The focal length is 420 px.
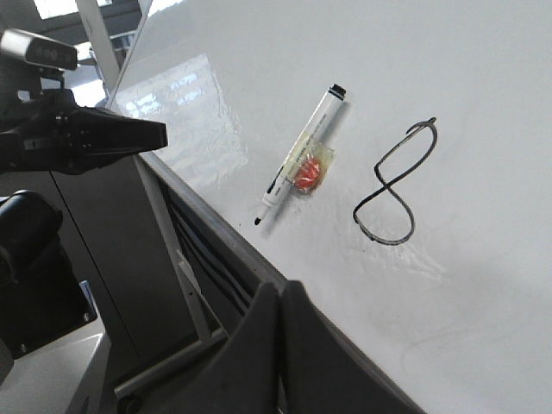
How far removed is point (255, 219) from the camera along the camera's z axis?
0.423 meters

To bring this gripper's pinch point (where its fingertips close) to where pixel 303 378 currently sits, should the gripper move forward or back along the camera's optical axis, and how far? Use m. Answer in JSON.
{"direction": "back", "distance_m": 0.048}

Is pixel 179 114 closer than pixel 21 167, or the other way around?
pixel 21 167

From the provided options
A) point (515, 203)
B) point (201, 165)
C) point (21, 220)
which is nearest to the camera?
point (515, 203)

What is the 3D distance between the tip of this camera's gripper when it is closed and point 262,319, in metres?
0.029

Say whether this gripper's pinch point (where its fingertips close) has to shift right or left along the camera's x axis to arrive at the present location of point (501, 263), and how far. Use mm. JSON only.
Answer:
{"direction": "right", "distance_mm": 125}

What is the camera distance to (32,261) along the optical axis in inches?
17.43

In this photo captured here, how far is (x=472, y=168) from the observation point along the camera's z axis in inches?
10.43

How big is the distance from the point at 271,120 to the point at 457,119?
0.216 metres

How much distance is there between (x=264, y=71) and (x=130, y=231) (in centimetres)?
81.9

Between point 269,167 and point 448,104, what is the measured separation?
193mm

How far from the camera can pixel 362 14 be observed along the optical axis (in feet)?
1.250

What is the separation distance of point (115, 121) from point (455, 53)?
0.278 metres

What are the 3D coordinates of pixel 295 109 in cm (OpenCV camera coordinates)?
(1.6, -8.9, 42.5)

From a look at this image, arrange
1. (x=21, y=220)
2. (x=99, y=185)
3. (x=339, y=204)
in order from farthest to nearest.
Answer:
1. (x=99, y=185)
2. (x=21, y=220)
3. (x=339, y=204)

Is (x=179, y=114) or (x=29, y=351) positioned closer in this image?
(x=29, y=351)

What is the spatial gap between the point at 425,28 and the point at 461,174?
12.6 centimetres

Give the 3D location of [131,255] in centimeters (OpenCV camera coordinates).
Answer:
(-41.8, 16.3, 119.9)

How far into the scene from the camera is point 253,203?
1.432ft

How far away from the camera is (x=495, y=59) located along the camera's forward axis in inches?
10.73

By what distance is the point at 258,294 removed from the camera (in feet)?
0.336

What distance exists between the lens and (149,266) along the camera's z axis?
1.237 meters

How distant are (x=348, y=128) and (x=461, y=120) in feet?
0.325

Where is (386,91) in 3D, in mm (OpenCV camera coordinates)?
(85, -84, 335)

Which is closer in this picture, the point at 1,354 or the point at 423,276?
the point at 423,276

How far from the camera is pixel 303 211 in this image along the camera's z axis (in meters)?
0.373

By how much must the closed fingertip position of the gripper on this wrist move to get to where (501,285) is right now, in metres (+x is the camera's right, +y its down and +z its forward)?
(0.125, 0.018, 0.124)
